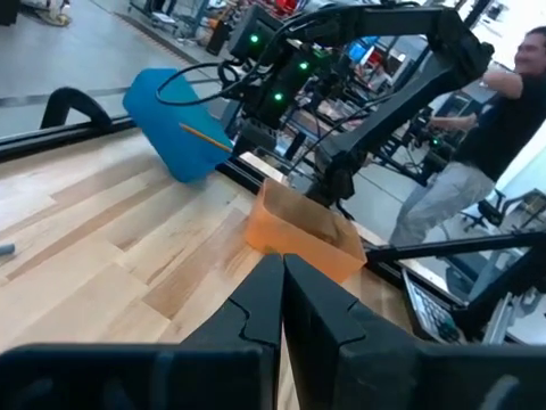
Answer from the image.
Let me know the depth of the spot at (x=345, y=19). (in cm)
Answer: 53.4 cm
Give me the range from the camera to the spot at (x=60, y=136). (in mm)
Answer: 497 mm
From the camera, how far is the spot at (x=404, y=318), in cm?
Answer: 62.6 cm
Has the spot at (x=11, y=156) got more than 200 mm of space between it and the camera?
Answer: Yes
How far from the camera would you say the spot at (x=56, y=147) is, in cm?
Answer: 49.1 cm
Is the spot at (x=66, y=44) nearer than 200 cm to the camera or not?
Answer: No
